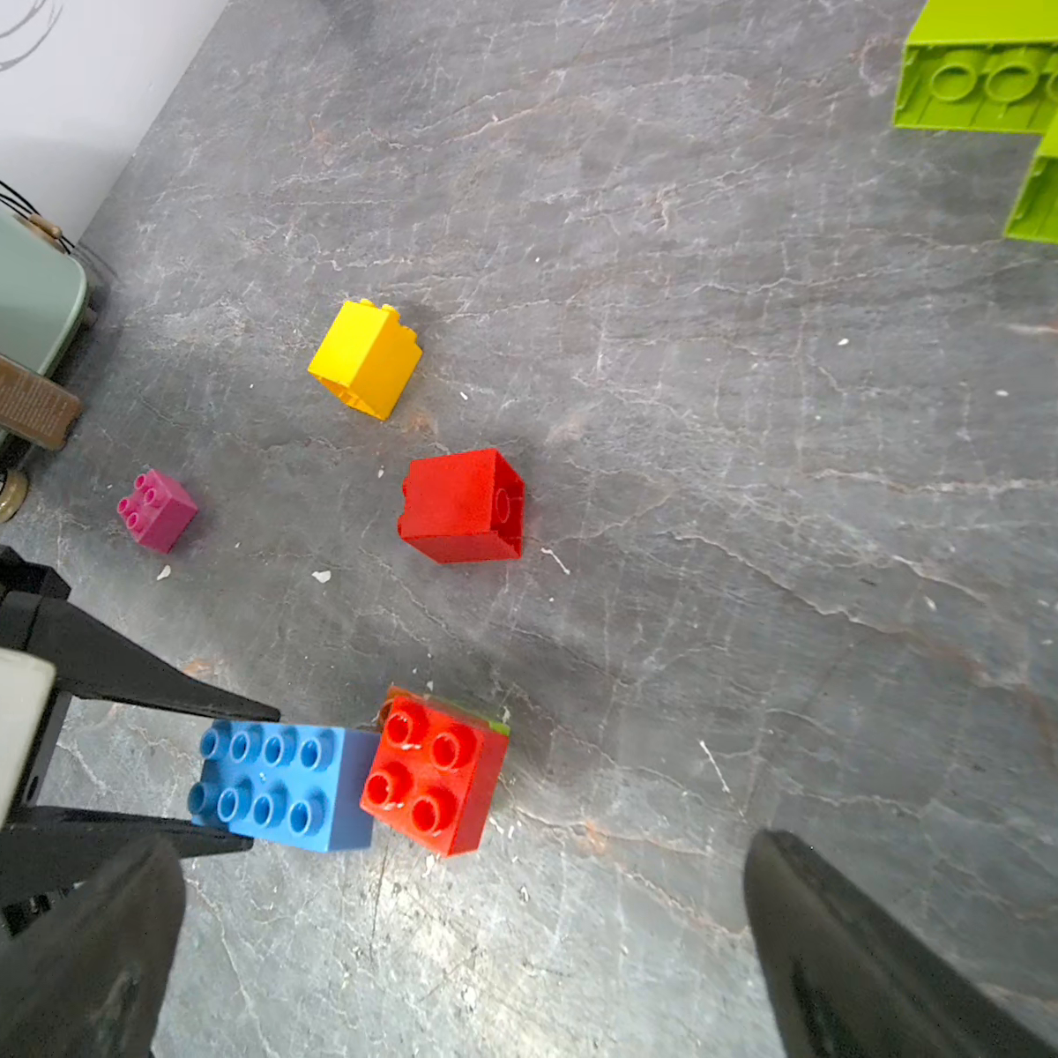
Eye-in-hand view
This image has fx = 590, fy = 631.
**What's the yellow brick at (364, 361)'s width?
(A) 1.5 centimetres
(B) 4.3 centimetres
(C) 2.5 centimetres
(D) 0.8 centimetres**
B

**Distance of the yellow brick at (364, 361) from the lens?
(A) 63.9 centimetres
(B) 41.9 centimetres
(C) 27.5 centimetres**
C

